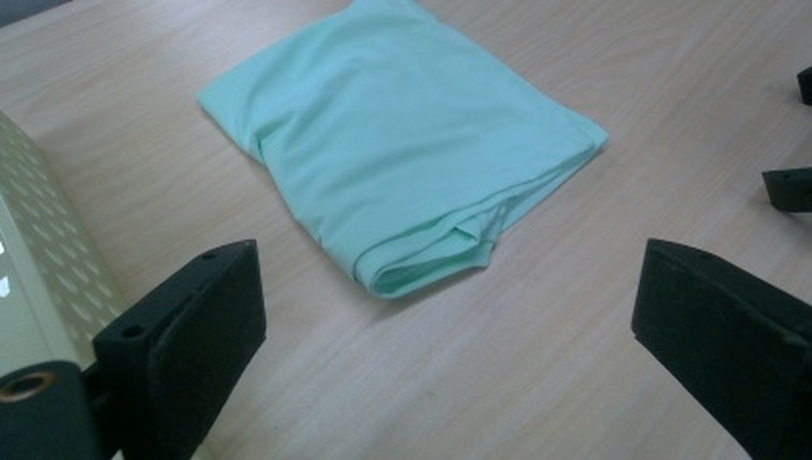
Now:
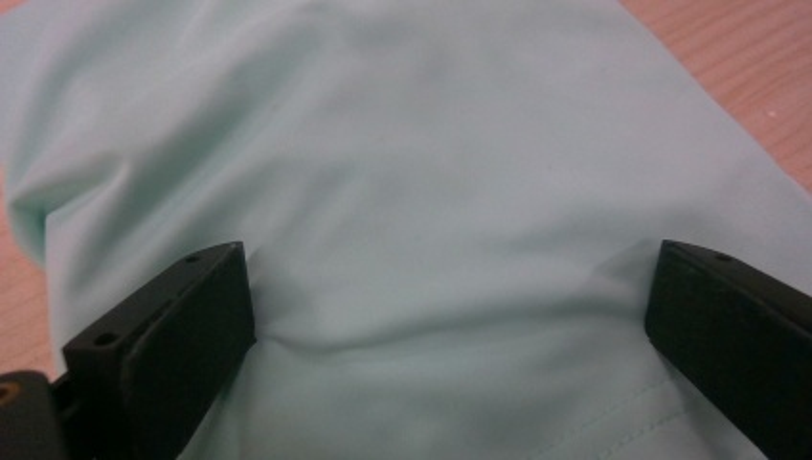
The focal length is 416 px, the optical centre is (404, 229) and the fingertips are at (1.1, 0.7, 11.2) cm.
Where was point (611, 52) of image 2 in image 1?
[469, 60]
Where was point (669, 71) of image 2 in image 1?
[496, 66]
